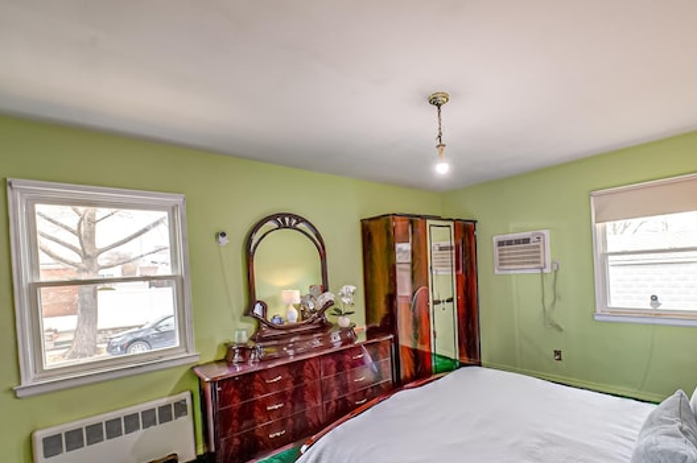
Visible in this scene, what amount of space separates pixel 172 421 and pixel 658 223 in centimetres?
438

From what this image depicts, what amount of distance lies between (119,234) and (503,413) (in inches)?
112

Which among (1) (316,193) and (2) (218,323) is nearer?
(2) (218,323)

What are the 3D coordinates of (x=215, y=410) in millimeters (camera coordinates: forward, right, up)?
(2567, -915, -1258)

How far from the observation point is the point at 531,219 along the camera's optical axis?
397 cm

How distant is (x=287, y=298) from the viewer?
3.32 metres

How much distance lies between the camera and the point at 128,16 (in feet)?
4.99

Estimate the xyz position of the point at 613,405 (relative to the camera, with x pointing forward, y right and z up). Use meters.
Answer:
(1.93, 1.52, -1.00)

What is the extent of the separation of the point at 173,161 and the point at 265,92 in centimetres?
127

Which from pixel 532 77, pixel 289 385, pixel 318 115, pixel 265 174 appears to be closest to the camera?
pixel 532 77

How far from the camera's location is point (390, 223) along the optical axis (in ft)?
12.5

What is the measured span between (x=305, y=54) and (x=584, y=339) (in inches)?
145

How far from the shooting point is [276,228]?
11.5 feet

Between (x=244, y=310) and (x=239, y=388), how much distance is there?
2.36 feet

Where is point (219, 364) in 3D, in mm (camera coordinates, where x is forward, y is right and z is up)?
(2926, -1006, -1061)

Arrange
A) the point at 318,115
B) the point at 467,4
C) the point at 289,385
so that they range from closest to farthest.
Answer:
the point at 467,4 < the point at 318,115 < the point at 289,385

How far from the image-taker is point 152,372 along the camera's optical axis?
2.75 metres

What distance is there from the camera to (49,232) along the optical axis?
255 cm

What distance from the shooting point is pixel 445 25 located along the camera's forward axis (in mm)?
1545

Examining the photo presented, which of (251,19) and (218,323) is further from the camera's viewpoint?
(218,323)

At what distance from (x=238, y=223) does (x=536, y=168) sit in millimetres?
3115

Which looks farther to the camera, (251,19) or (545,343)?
(545,343)

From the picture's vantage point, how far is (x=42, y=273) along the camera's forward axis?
8.18 ft
